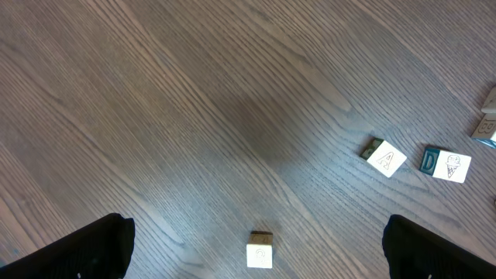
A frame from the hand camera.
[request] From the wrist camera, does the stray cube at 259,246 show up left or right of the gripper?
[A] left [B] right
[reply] B
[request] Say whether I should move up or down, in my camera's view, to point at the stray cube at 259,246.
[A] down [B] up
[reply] A
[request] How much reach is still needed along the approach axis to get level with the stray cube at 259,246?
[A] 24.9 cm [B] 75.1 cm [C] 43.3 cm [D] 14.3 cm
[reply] D
